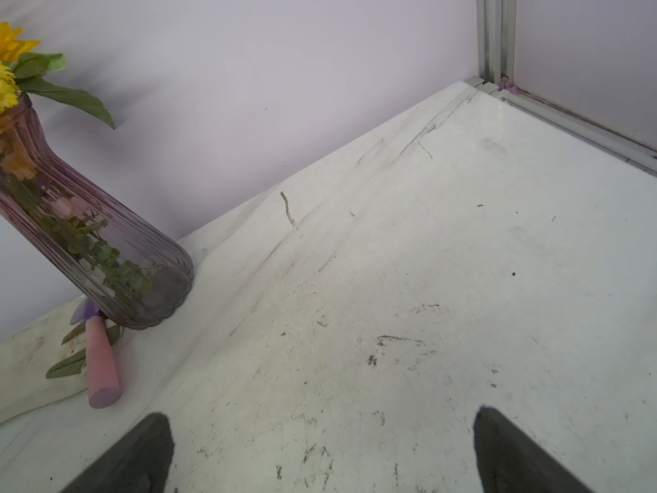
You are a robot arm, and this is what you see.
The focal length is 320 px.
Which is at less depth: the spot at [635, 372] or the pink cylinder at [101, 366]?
spot at [635, 372]
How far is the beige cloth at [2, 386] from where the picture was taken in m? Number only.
0.368
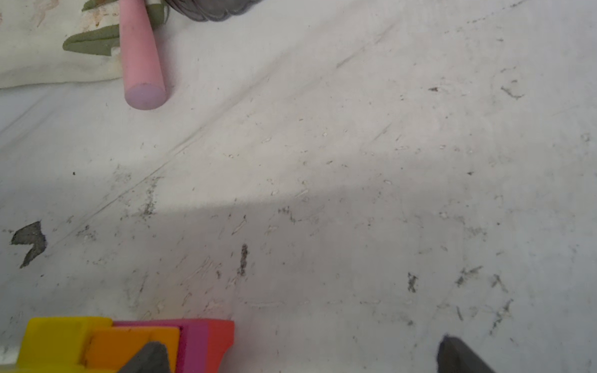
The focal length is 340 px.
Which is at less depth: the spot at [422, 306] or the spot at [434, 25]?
spot at [422, 306]
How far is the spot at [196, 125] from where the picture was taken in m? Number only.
0.220
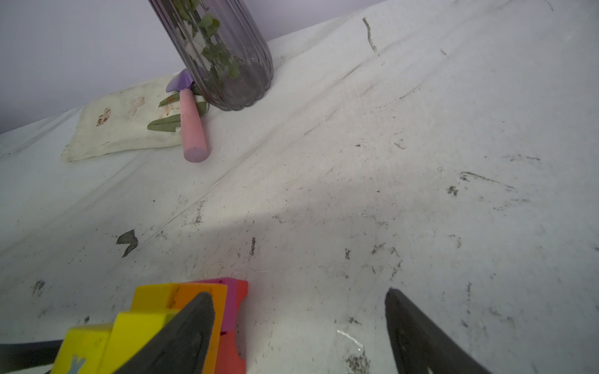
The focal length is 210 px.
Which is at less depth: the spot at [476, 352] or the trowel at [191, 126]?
spot at [476, 352]
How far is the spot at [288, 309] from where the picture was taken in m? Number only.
0.163
